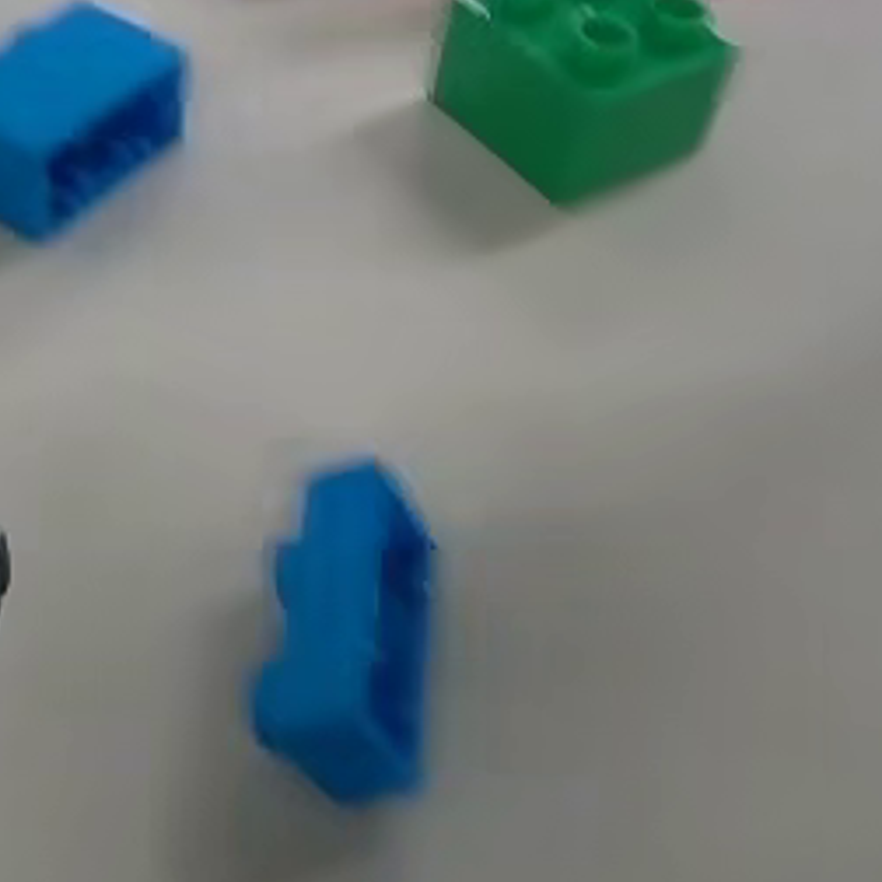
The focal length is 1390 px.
- Actual length of the smaller blue block, please. Give it in centimetres.
- ~3.4 cm
